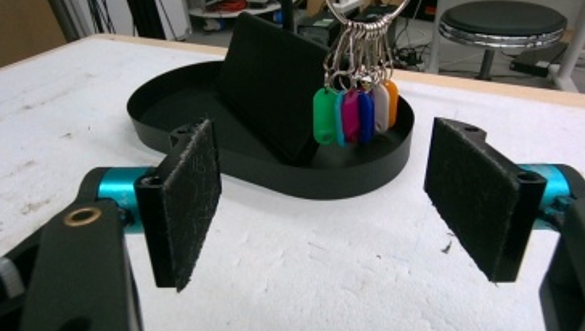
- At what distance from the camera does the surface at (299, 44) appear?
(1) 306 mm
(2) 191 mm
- (1)
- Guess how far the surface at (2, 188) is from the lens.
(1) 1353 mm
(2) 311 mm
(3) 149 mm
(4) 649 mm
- (2)
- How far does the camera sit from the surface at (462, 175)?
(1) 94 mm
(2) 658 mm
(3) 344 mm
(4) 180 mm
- (1)
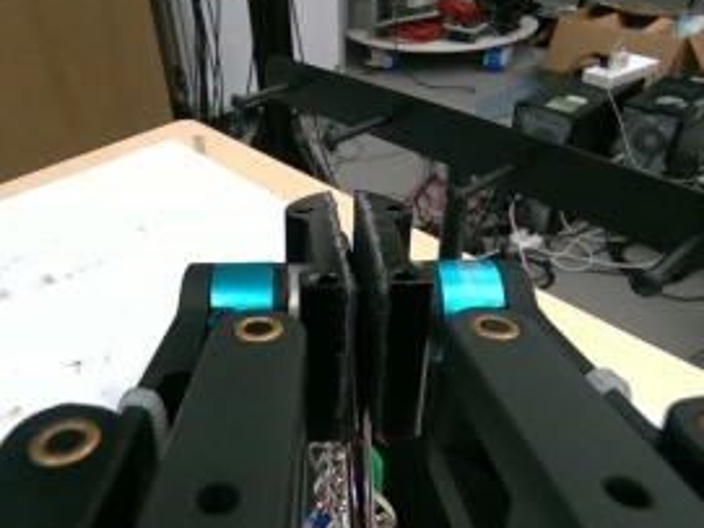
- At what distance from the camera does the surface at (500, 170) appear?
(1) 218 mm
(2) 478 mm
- (1)
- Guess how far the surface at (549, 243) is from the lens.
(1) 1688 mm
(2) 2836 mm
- (1)
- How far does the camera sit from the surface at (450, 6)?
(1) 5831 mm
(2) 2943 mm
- (2)
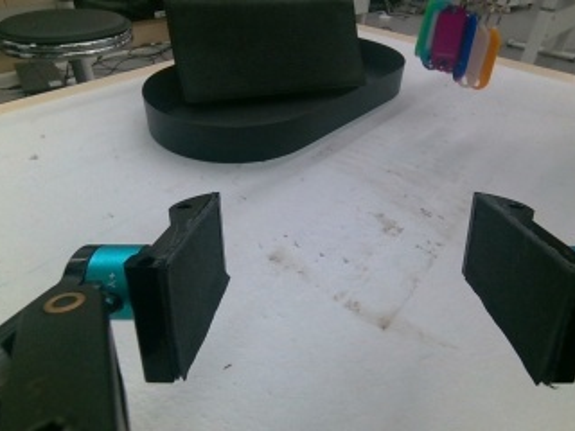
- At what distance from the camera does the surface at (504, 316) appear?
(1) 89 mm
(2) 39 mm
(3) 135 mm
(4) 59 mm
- (1)
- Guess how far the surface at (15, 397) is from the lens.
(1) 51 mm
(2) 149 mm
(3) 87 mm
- (1)
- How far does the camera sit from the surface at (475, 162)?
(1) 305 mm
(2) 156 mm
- (1)
